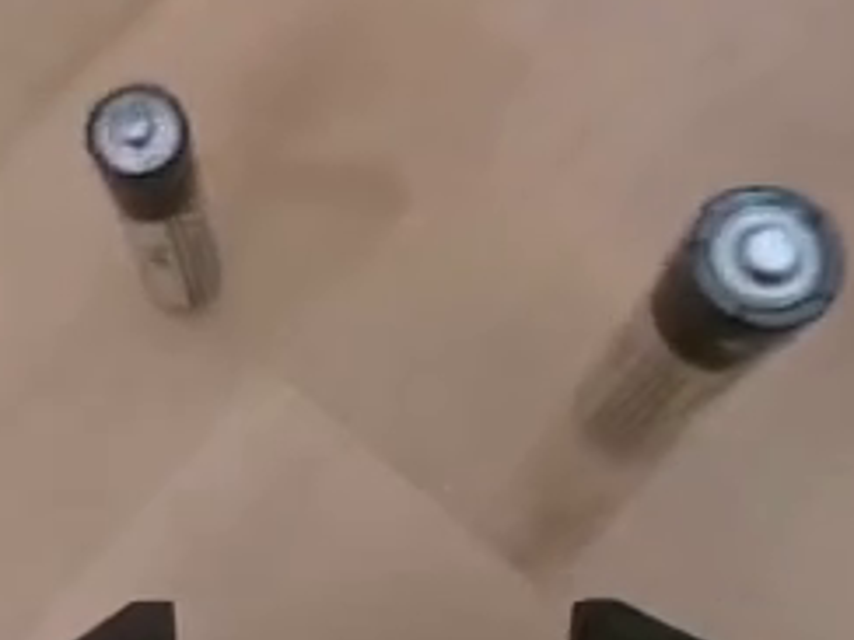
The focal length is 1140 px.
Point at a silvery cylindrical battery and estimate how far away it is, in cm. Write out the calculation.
Pixel: (747, 288)
Endpoints: (652, 286), (756, 358)
Size in pixels = √((756 - 652)² + (358 - 286)²) = 126 px
True size ≈ 1.2 cm
Distance from the camera = focal length · true size / size in pixels = 1140 · 1.2 / 126 = 10.9 cm
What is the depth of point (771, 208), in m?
0.10
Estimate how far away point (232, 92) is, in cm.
15.7
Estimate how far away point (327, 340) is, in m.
0.15
